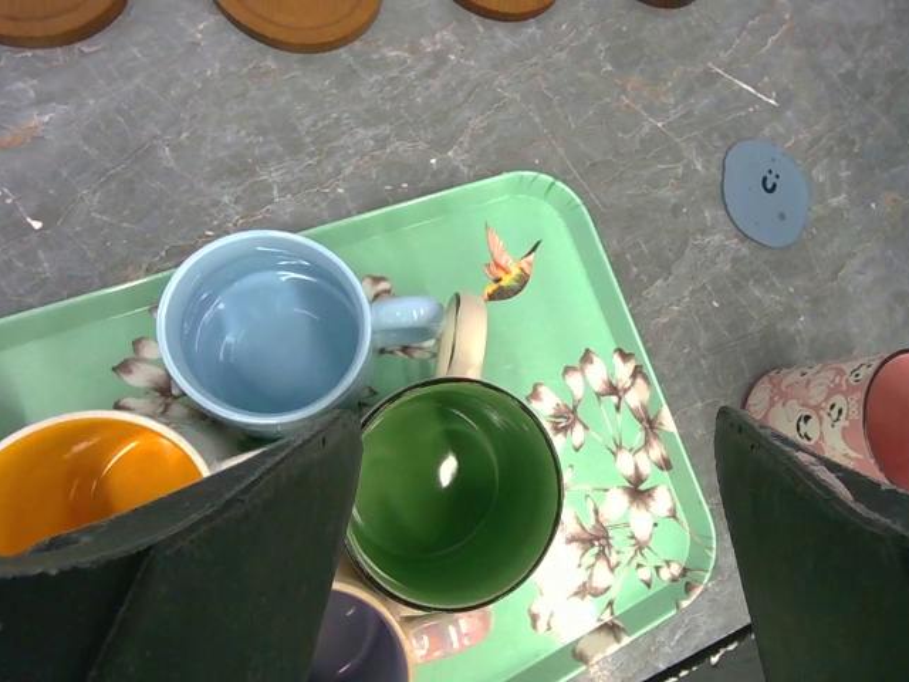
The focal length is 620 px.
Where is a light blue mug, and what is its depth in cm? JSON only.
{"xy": [270, 327], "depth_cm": 35.5}
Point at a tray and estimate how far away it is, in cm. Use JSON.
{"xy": [20, 368], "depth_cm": 31.8}
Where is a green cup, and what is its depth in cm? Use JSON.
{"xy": [459, 489], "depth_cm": 35.6}
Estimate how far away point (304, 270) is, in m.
0.349
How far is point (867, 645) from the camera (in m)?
0.079
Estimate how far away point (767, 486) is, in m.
0.112
